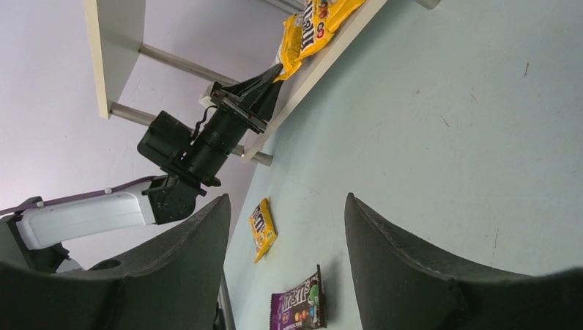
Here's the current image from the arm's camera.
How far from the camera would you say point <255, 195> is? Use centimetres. 74 cm.
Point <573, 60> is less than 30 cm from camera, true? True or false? True.
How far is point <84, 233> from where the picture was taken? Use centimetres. 46 cm.
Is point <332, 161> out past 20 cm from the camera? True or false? True.
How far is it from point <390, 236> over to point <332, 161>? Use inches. 13 in.
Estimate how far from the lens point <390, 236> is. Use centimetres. 9 cm.
